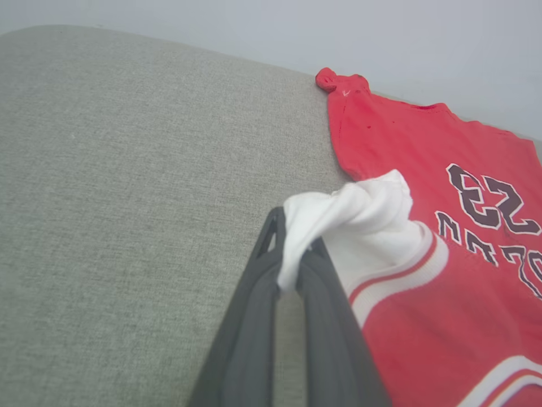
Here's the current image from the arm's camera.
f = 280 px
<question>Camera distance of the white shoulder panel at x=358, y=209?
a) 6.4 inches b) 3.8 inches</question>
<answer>b)</answer>
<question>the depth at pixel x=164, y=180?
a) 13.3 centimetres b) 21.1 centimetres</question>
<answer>b)</answer>
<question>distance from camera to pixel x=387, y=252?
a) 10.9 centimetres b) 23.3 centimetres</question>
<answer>a)</answer>
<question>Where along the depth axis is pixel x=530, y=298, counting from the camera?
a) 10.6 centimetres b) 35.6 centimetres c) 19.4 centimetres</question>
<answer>c)</answer>
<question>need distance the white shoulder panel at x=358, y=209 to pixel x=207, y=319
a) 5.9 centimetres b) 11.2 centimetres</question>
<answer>b)</answer>
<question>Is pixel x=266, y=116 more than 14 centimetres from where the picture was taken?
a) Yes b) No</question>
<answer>a)</answer>
